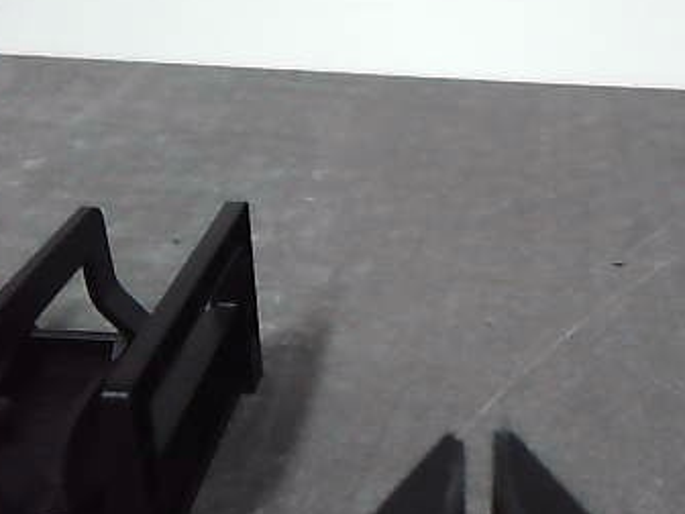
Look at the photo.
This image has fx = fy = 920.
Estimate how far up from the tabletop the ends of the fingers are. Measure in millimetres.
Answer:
The drop is 142 mm.
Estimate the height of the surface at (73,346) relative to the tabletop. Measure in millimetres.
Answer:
It's 17 mm up.
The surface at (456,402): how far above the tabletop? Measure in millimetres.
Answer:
Its height is 0 mm.
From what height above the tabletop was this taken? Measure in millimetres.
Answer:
The camera is at 226 mm.
